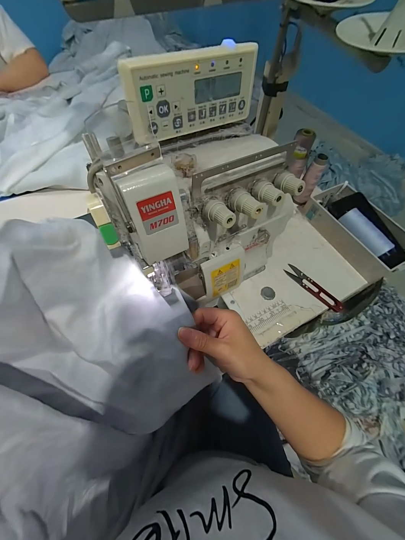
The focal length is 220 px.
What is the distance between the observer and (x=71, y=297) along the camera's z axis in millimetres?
227

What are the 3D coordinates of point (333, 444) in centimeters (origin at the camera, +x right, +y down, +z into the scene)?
(18.3, 24.3, 30.0)

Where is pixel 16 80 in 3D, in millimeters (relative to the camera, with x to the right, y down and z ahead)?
(-661, -676, 766)

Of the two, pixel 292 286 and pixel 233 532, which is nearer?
pixel 233 532

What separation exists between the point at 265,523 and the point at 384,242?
0.443 meters

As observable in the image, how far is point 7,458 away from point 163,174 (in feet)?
0.983

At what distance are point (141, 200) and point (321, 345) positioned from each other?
2.631 feet

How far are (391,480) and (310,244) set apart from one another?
364 mm

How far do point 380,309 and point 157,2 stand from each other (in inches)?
37.16

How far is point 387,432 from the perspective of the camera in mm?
675

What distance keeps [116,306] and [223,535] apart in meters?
0.275

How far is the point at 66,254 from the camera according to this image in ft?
0.723

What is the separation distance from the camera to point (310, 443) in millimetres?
301

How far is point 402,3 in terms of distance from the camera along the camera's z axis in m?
0.241

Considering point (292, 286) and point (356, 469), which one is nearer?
point (356, 469)

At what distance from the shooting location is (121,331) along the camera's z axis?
24.9 centimetres

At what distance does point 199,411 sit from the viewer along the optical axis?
0.595m

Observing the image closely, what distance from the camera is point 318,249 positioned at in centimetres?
45.0

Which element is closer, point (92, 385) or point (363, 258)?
point (92, 385)

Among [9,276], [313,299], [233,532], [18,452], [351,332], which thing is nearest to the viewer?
[9,276]

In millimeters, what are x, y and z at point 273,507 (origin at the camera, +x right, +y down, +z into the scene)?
(79, 265, 240)

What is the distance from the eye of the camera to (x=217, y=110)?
10.01 inches

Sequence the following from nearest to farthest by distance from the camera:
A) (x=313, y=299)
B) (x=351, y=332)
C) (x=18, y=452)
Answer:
(x=18, y=452), (x=313, y=299), (x=351, y=332)
